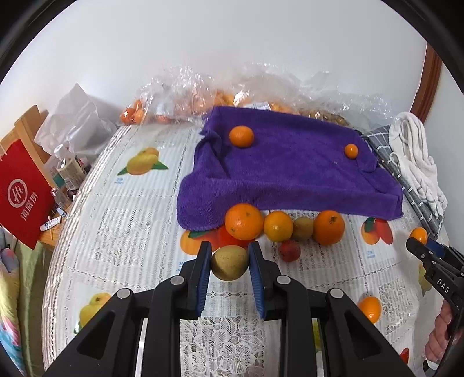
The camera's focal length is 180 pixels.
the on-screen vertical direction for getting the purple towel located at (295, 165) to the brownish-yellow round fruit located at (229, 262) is down
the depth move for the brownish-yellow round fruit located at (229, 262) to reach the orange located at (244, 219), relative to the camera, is farther
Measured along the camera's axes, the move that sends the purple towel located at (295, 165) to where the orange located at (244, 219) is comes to 3.6 in left, 3.0 in down and 3.6 in back.
